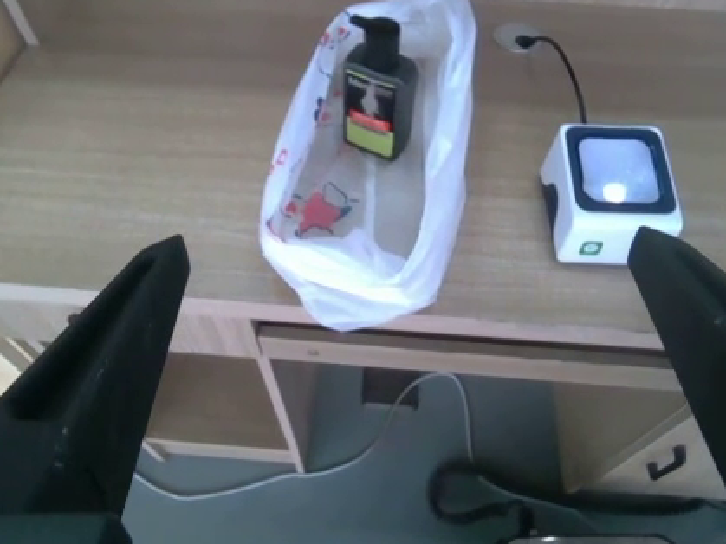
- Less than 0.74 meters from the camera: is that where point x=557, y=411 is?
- no
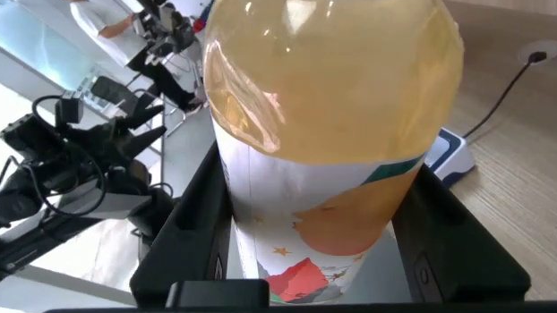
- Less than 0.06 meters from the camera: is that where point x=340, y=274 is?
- no
